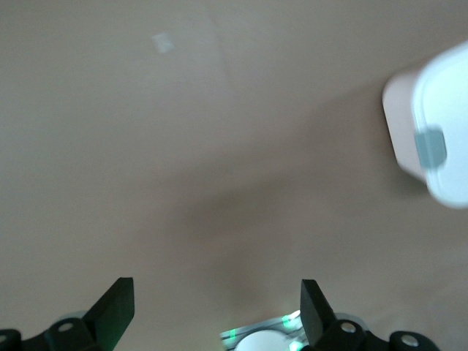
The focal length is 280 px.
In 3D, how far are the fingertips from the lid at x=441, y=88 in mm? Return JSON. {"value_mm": 419}
